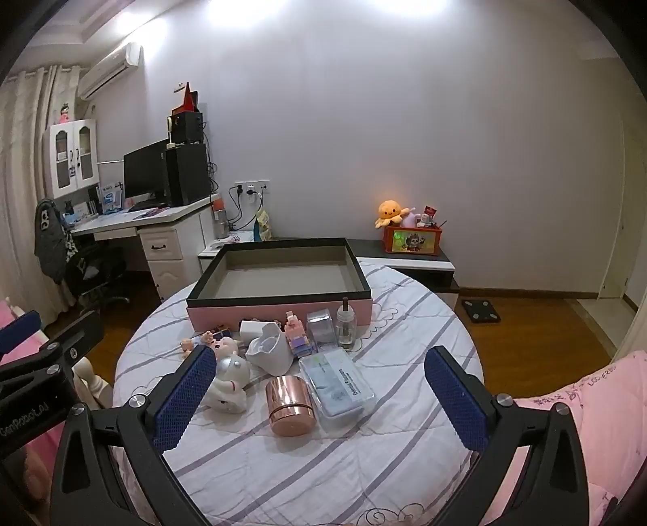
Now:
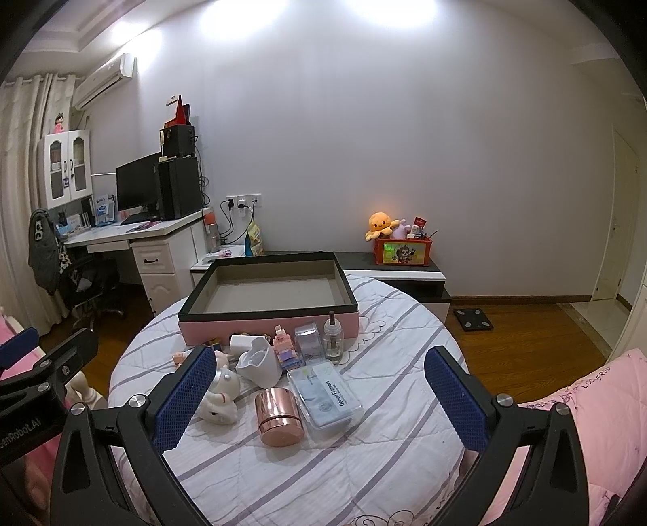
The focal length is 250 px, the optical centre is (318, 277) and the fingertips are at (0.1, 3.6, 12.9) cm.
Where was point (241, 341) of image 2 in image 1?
[251, 327]
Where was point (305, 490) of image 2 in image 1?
[315, 482]
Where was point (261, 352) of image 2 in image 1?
[272, 339]
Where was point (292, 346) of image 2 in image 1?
[304, 333]
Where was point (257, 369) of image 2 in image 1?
[268, 356]
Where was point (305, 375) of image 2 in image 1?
[317, 363]
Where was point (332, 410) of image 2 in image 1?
[345, 399]
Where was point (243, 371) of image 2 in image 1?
[253, 358]
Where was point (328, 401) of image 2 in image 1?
[341, 389]
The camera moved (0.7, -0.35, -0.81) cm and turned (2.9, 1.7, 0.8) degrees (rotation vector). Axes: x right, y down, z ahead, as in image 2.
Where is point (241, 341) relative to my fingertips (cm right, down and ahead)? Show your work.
Same point in image 1: (251, 327)
Lens distortion: small
Corrected for the turn = (251, 327) rotated by (-2.9, -1.7, -0.8) degrees = (243, 342)
Shift in x = 243 - 241 = 2 px, too small to triangulate
Depth by eye ~ 32.2 cm
Right of the camera ~ -10.5 cm
Down from the camera ~ 8.7 cm
Offset = (right, down, depth) - fingertips = (-10.5, 8.7, 32.2) - (0.1, 3.6, 12.9) = (-10.6, 5.1, 19.3) cm
Between the fingers? no
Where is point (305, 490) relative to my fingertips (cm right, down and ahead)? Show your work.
Same point in image 1: (315, 482)
Lens distortion: too large to triangulate
Depth by eye ~ 16.6 cm
Right of the camera ~ -1.2 cm
Down from the camera ~ 19.4 cm
Offset = (right, down, depth) - fingertips = (-1.2, 19.4, 16.6) - (0.1, 3.6, 12.9) = (-1.3, 15.8, 3.7) cm
Between the fingers? no
